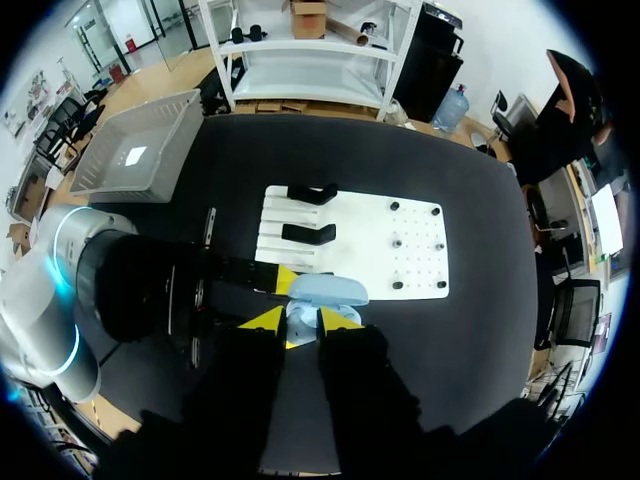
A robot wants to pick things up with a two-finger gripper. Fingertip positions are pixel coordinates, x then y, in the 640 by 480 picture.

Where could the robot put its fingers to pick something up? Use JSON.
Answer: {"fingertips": [[310, 210], [312, 185]]}

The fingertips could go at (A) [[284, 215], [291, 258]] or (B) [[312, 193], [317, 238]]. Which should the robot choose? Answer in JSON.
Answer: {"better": "A", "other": "finger_hits_object"}

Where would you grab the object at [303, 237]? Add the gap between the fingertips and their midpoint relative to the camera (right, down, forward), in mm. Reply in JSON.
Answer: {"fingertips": [[306, 252], [308, 222]], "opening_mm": 42, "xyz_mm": [0, 6, 285]}

